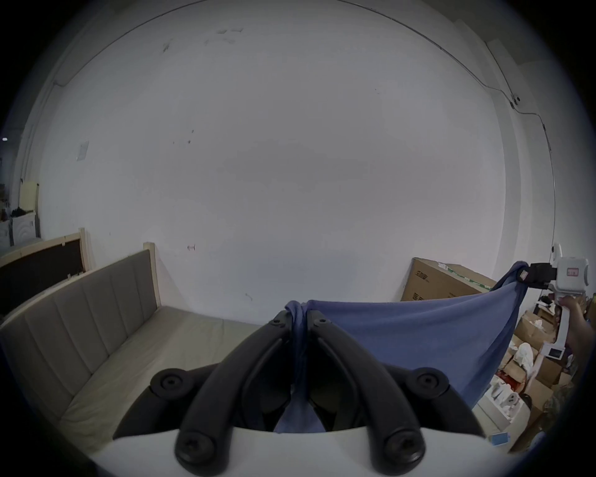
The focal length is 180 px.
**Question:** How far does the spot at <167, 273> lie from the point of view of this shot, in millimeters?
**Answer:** 823 millimetres

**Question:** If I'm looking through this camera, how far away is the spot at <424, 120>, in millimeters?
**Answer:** 766 millimetres

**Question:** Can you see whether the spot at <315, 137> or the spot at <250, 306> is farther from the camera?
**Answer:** the spot at <250, 306>

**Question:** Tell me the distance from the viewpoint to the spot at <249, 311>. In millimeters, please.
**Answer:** 900 millimetres

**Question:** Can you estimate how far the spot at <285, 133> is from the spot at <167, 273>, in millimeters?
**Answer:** 990 millimetres

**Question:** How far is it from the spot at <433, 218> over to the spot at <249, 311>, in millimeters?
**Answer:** 1234 millimetres

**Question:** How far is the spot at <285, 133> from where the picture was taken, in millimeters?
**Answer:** 748 millimetres

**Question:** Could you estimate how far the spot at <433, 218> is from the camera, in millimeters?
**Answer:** 892 millimetres

